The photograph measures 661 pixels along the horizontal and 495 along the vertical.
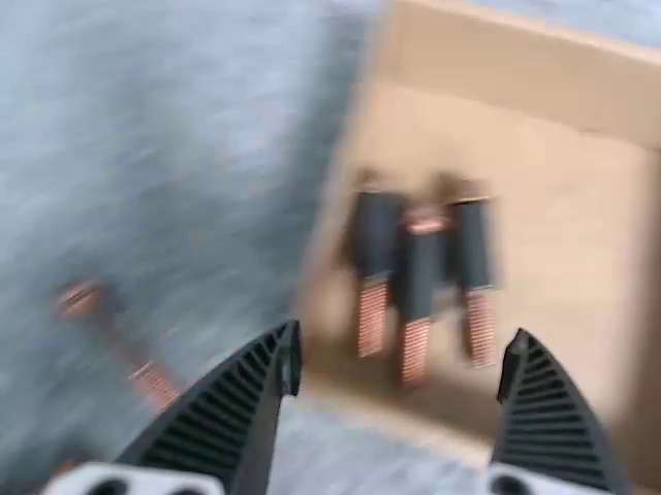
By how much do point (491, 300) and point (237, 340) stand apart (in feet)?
0.35

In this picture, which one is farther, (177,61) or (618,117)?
(177,61)

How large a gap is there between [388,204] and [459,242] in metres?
0.03

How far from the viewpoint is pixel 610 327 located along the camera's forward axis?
0.19 m

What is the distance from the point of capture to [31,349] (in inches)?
7.52

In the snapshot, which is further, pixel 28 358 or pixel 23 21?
pixel 23 21

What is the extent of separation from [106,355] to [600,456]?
17.9 centimetres

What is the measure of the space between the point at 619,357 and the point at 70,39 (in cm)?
28.5

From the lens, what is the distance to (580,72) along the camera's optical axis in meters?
0.18

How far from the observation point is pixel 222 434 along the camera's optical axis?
86mm

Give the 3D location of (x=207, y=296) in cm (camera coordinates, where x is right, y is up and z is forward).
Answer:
(-5.7, -2.0, 19.6)

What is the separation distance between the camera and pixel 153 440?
81 mm

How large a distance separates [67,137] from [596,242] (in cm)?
23.9

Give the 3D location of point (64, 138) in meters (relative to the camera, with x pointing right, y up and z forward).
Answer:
(-0.126, 0.050, 0.212)

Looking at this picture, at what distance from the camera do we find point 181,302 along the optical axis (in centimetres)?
19.5

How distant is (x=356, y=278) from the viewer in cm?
19.6

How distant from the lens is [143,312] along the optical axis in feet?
0.64

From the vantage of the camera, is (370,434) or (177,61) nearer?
(370,434)

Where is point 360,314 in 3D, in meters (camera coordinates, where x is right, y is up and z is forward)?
(0.007, -0.027, 0.190)

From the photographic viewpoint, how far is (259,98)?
0.710 feet

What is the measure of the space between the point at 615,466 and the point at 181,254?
171mm
